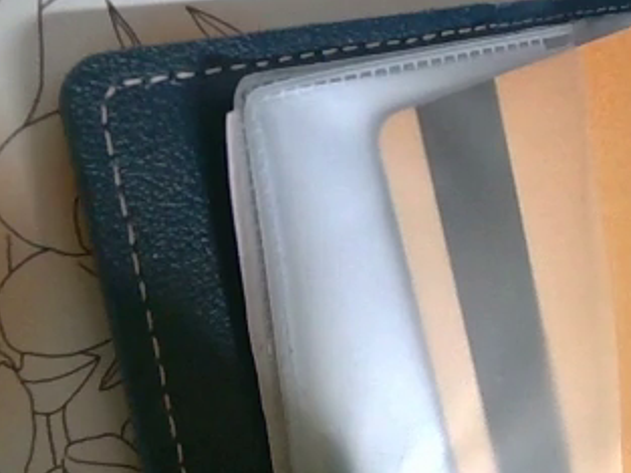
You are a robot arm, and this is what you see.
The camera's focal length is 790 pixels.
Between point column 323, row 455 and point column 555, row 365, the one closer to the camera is point column 323, row 455.
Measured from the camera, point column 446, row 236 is 9.6 centimetres away.
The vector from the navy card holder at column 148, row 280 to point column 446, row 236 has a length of 3.7 centimetres.
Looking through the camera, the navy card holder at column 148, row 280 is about 7.8 centimetres away.
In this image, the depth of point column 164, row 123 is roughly 7.8 centimetres.
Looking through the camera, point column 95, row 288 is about 8.1 centimetres away.
